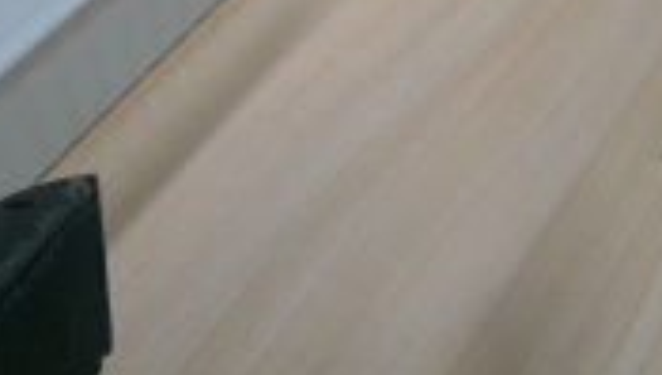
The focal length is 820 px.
### Please report the distance between the lens and the spot at pixel 156,20. No need to be exact.
162 millimetres.

### Along the viewing direction, how far away is the spot at pixel 194,73? No need to be exact.
177 millimetres.

### Tell me the distance between the camera and the spot at pixel 444,255. No need to be exact.
158 millimetres.

### Depth difference? the spot at pixel 452,191 vs. the spot at pixel 51,20. No need to be exact.
34 millimetres.

### How far from the camera would you say the spot at pixel 493,316 is? No need to be exact.
153 millimetres.

### In this picture, how far from the camera is the spot at pixel 467,365? No need to be exact.
148 millimetres.

